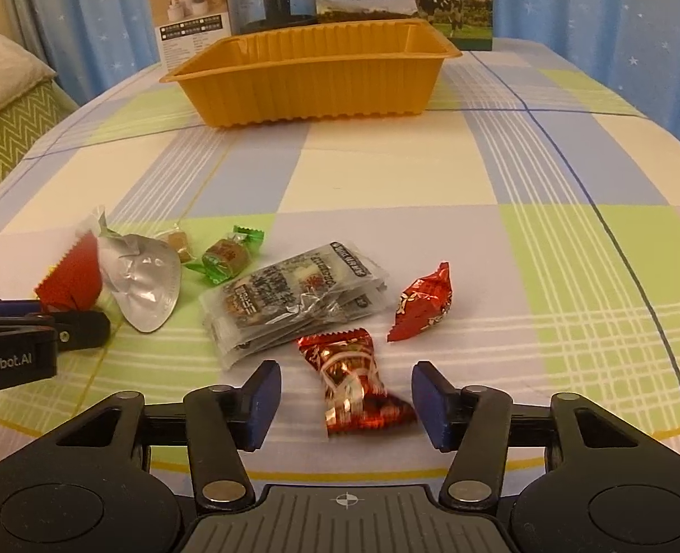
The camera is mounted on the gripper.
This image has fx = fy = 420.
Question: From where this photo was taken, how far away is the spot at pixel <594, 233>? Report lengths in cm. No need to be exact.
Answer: I'd say 23 centimetres.

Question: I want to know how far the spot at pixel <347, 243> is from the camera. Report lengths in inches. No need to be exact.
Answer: I'd say 10 inches.

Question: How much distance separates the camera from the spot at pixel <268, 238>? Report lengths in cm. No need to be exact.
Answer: About 26 centimetres.

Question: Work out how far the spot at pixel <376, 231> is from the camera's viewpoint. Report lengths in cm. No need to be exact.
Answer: I'd say 25 centimetres.

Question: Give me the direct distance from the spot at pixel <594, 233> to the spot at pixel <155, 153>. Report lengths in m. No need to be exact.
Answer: Estimated: 0.39 metres.

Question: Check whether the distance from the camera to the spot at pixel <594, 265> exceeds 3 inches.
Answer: yes

